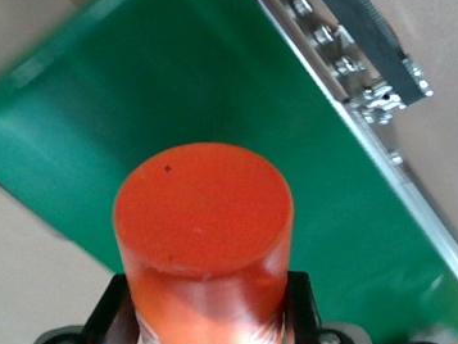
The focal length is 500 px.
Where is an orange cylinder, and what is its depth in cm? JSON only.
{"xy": [203, 215], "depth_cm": 11.9}
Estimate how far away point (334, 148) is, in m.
0.20
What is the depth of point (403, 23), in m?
0.23
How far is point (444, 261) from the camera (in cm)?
22.7
